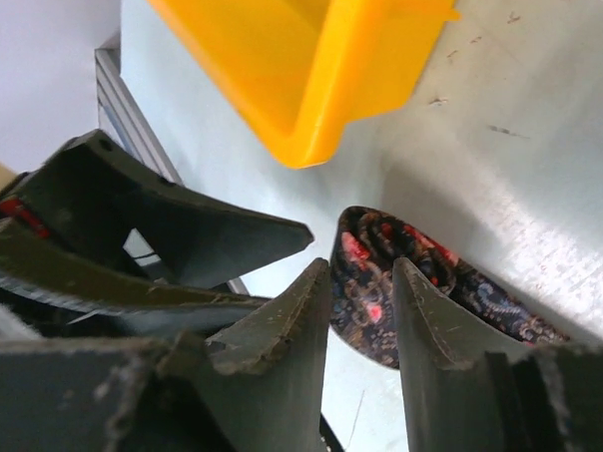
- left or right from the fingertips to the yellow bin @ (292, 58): left
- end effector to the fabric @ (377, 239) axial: 3.0 cm
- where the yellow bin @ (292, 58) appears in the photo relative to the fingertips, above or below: above
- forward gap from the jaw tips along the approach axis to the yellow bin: 9.3 cm
